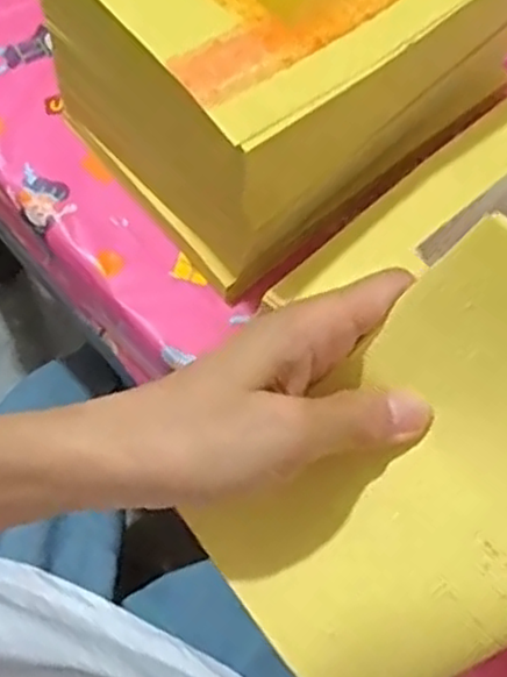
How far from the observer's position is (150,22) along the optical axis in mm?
359

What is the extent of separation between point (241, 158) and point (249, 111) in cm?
2.1

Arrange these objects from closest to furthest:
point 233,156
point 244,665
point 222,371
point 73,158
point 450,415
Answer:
point 222,371, point 450,415, point 233,156, point 73,158, point 244,665

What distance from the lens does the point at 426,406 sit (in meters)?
0.29

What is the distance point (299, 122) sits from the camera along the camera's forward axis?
0.36 meters

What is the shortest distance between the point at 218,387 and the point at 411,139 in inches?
11.09

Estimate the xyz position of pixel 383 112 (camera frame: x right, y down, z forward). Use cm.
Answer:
(6.4, -11.4, 42.5)

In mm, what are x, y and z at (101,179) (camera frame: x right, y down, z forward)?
(-94, -98, 496)

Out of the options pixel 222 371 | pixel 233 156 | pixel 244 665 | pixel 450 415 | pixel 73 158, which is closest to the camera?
pixel 222 371

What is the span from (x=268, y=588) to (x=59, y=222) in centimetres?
26.8

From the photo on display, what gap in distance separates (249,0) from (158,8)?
0.150 ft

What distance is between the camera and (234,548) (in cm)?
30.0

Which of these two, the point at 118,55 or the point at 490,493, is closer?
the point at 490,493

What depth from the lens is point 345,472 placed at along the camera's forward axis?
0.30 meters

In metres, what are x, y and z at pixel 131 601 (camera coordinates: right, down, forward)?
(-0.091, 0.195, 0.602)

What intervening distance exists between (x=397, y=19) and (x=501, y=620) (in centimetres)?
26.2

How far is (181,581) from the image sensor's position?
1.994 ft

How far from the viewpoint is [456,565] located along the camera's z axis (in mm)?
284

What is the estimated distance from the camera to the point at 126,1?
1.188 feet

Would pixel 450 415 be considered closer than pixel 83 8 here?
Yes

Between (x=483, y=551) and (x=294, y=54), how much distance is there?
225 mm

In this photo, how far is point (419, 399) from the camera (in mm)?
295
